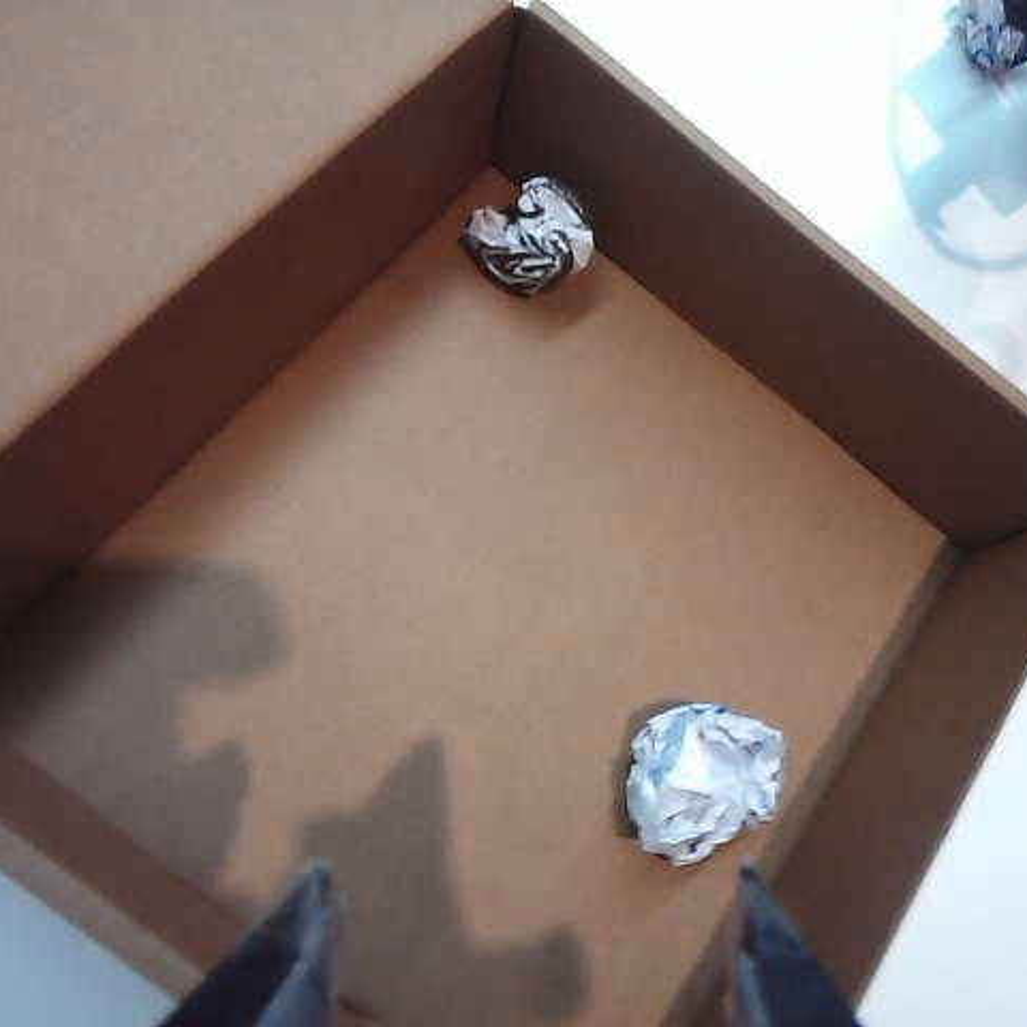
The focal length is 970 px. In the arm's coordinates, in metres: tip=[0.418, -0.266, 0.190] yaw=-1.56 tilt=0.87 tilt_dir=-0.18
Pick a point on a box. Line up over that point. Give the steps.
Box: pixel (334, 544)
Going straight down, the gripper lands at: (444, 879)
Offset right in the picture ~ -0.035 m
Offset up in the picture ~ 0.079 m
Picture right, in the arm's axes = (cos(yaw), sin(yaw)) = (cos(-1.56), sin(-1.56)) = (0.011, -1.000)
Picture up, in the arm's axes = (-sin(yaw), cos(yaw)) = (1.000, 0.011)
Move = offset right * picture right + offset up * picture up = -0.035 * (0.011, -1.000) + 0.079 * (1.000, 0.011) = (0.079, 0.036) m
Goal = tip + move = (0.418, -0.266) + (0.079, 0.036) = (0.497, -0.230) m
Distance to move = sqrt(0.079**2 + 0.036**2) = 0.087 m
Lined up already (within 0.02 m)? 0.087 >= 0.02, so no
